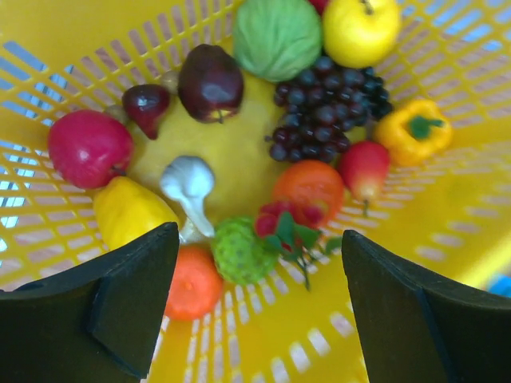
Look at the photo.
1. How far forward, along the gripper's axis, is the red fruit at (89, 144) from the tips of the jaws, in mm? Leave out the unit.
142
2. Tell me whether the green cabbage or the green round fruit at (243, 258) is closer to the end effector's fingertips.
green round fruit
3. Side of the yellow fruit at (361, 28) with respect to the end effector: left or right?
right
4. lateral offset of the red fruit at (89, 144) from the gripper fingers, in mm? Leave out the unit. Positive means right.
-166
5. The yellow fruit at (361, 28) — how far ahead of the fingertips along the approach axis, in mm? Leave out the unit.
245
